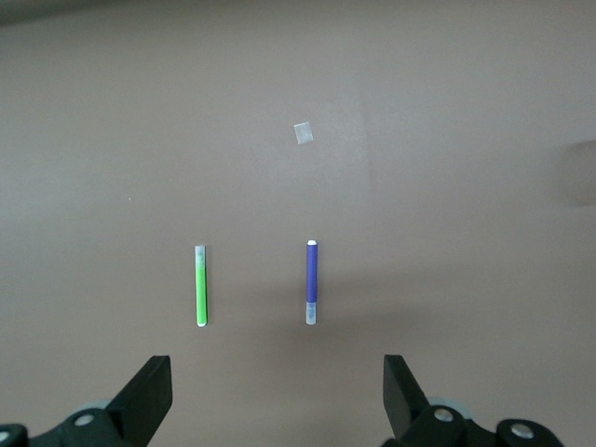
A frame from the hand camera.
Operator: Along the line the hand is pointing, how far ahead of the fingertips does the green pen @ (199, 250) lie, in mm? No need to be exact.
Robot: 409
Operator: How much higher or lower than the tool line is the small pale scrap @ (303, 130), as seen by the wrist camera, in mm? No need to be exact.
Robot: up 174
Operator: How far should you strafe to line up with the green pen @ (199, 250), in mm? No need to be exact.
Robot: left 151
Operator: How far would my fingertips travel in a straight line to get to the purple pen @ (311, 247), in mm? No need to be exact.
Robot: 394
